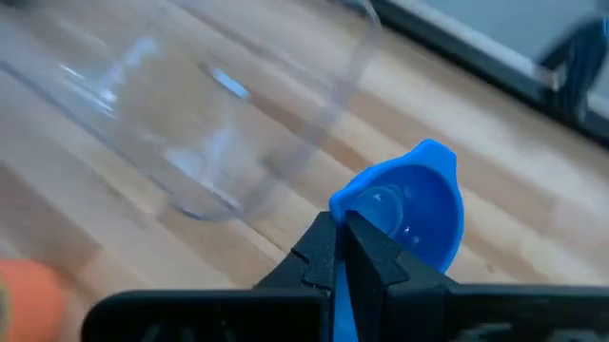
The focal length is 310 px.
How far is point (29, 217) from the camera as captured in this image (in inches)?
10.70

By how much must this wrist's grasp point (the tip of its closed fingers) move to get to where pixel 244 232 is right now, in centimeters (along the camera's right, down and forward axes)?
(-6.7, 3.3, 15.4)

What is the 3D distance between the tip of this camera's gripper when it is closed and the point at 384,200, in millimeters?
26

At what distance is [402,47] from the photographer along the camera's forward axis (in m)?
0.30

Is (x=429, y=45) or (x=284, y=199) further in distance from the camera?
(x=429, y=45)

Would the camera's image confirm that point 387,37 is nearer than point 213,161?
No

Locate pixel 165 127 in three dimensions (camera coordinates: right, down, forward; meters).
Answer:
(-0.137, -0.042, 0.289)

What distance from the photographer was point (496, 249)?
0.25m

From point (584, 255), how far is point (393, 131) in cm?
18.3

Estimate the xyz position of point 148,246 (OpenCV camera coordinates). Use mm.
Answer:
(-138, 63, 262)

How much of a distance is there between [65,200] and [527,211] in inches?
15.95

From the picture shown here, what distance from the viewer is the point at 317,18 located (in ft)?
1.03

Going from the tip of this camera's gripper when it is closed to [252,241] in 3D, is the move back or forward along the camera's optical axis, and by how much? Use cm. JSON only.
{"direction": "forward", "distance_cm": 15.1}

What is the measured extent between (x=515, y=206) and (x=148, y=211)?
316 millimetres

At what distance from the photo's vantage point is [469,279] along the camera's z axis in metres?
0.25

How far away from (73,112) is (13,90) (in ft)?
0.23

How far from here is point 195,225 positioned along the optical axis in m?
0.27

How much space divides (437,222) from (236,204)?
0.603 feet

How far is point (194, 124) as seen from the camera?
28.9cm

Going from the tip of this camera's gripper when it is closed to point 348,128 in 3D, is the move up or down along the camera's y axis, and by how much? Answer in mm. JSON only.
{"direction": "up", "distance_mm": 59}

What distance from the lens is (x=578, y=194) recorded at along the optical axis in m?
0.26

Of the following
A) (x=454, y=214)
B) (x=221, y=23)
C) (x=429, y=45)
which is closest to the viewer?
(x=454, y=214)

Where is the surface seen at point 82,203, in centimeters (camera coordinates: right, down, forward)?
(-20.4, 2.8, 27.3)

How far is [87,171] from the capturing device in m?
0.28

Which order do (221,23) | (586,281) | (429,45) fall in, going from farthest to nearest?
(221,23) > (429,45) > (586,281)

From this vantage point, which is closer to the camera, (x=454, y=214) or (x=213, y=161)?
(x=454, y=214)

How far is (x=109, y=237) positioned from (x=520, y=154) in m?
0.37
